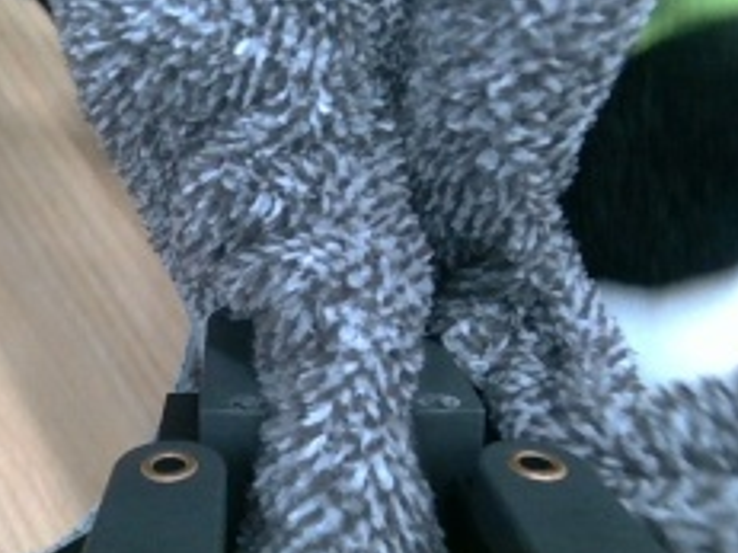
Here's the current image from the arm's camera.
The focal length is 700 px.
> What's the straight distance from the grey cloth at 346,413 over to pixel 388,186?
It's about 3.3 cm.
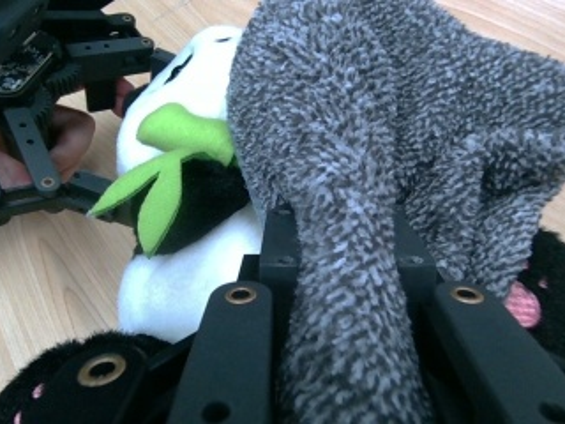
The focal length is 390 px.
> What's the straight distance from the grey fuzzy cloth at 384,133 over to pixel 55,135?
It's about 20.9 cm.
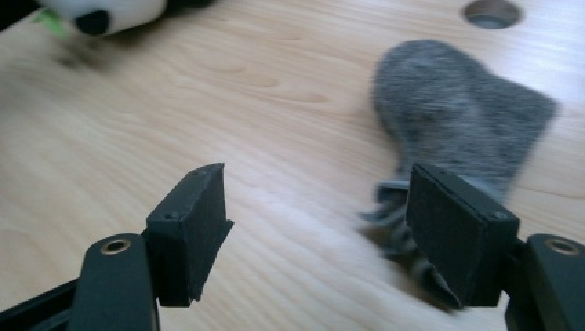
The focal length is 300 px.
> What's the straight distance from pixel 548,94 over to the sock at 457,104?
It's about 11.3 cm.
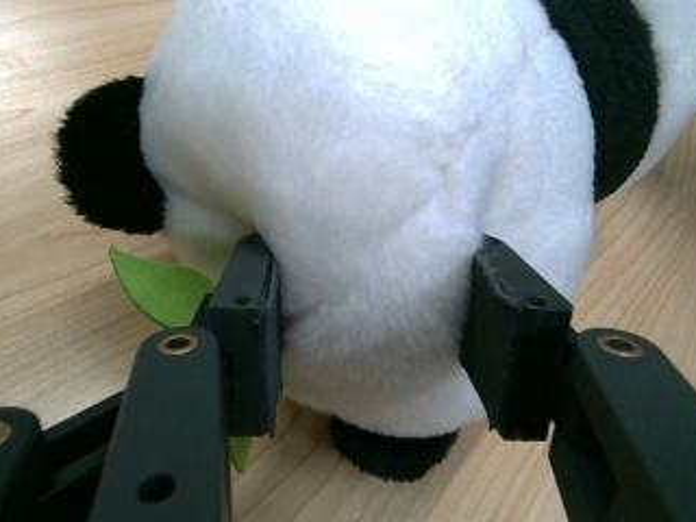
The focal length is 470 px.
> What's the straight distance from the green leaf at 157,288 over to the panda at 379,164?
It's about 6.7 cm.
